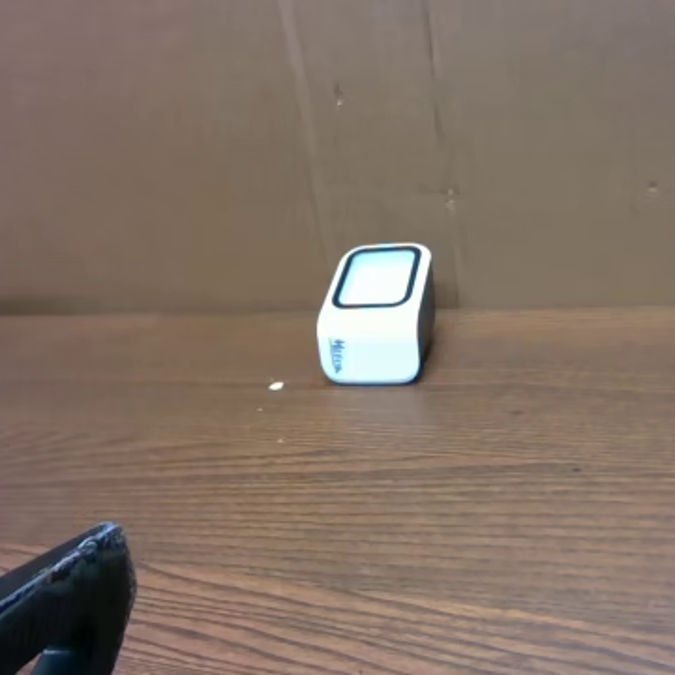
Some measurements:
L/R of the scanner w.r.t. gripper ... left
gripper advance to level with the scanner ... 40.3 cm
